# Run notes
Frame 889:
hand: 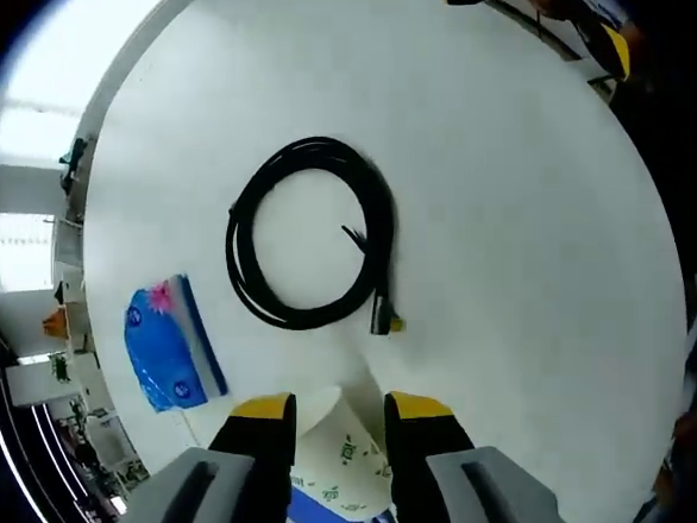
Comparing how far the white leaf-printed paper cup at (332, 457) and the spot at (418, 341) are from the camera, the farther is the spot at (418, 341).
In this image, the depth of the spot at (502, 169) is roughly 0.13 metres.
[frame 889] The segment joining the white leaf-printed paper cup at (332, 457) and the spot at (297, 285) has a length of 0.12 metres.
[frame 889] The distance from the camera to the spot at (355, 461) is 0.11 metres.
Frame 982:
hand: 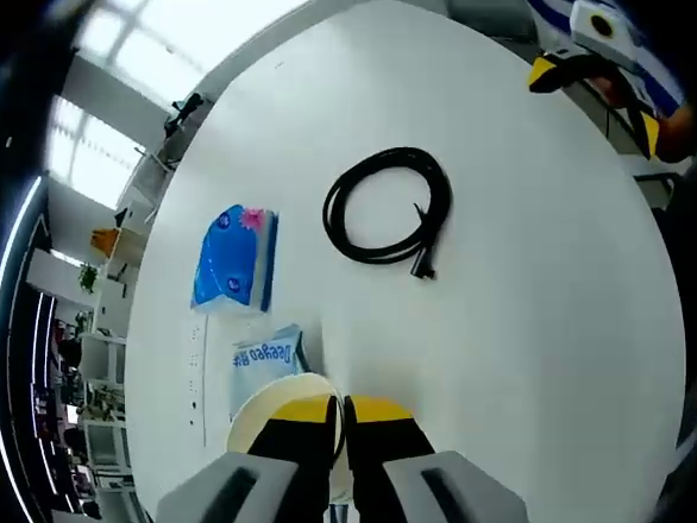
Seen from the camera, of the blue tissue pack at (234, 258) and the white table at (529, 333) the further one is the blue tissue pack.
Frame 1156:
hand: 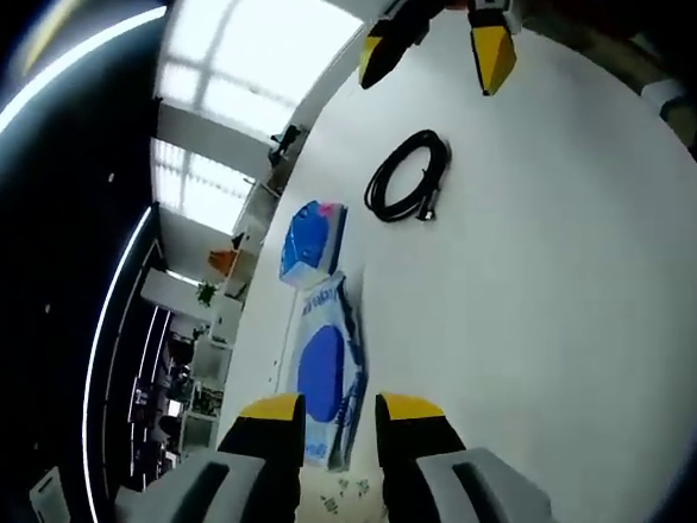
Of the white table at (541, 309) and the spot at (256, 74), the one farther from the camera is the spot at (256, 74).
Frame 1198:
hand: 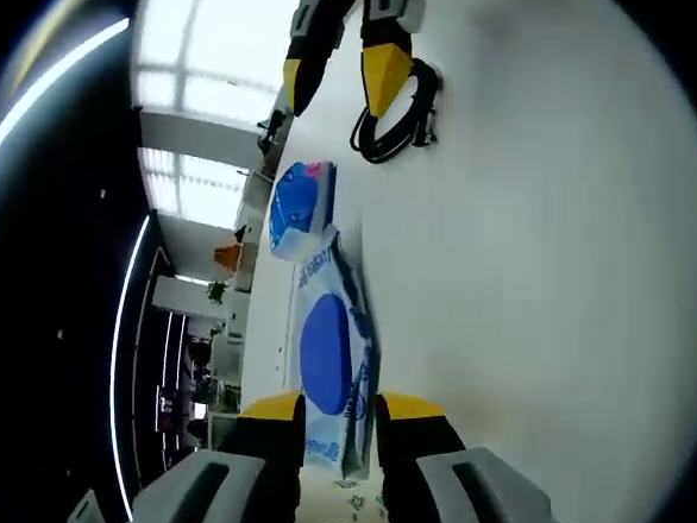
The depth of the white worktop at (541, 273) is 0.09 metres.
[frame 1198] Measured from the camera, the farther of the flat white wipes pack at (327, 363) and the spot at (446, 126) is the flat white wipes pack at (327, 363).
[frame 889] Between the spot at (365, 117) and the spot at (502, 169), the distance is 0.10 metres.
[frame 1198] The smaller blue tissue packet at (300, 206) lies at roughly 0.33 metres from the camera.
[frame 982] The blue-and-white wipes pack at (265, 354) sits 0.22 metres from the camera.
